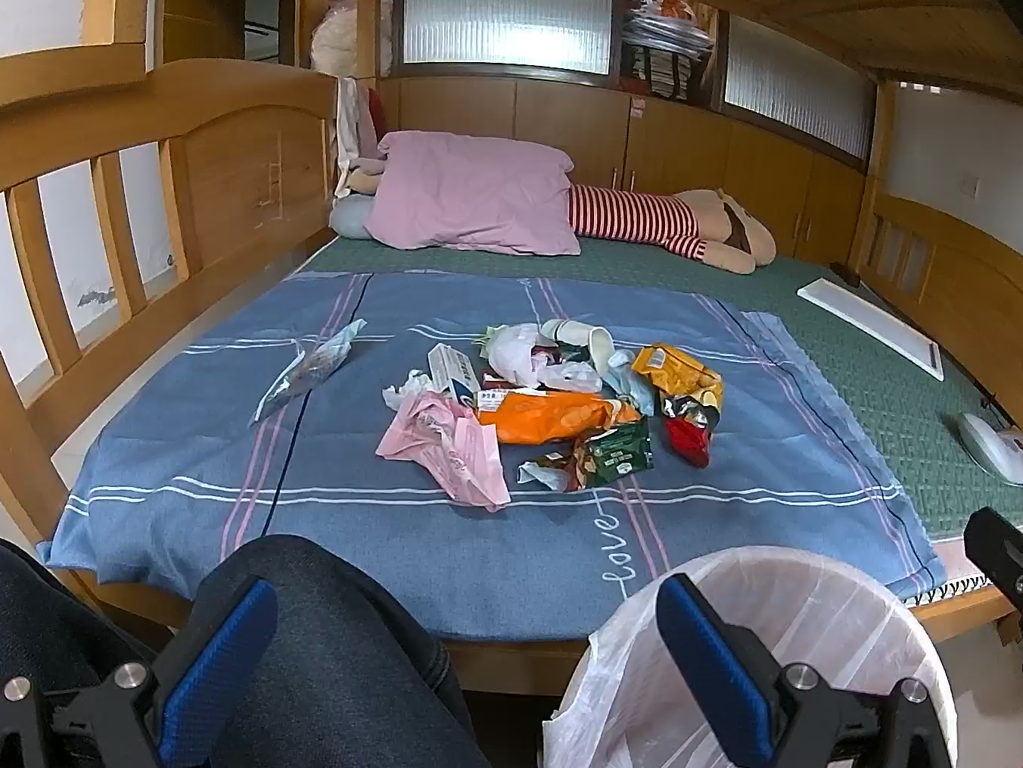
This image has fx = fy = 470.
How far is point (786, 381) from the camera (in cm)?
58.5
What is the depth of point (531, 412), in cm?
42.9
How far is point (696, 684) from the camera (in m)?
0.08
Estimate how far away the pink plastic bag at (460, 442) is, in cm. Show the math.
True size ≈ 6.4 cm
Endpoints: (437, 482), (475, 419)
Apparent size = √((475 - 437)² + (482 - 419)²) = 74 px
Depth = focal length · true size / apparent size = 470 · 6.4 / 74 = 40.6 cm
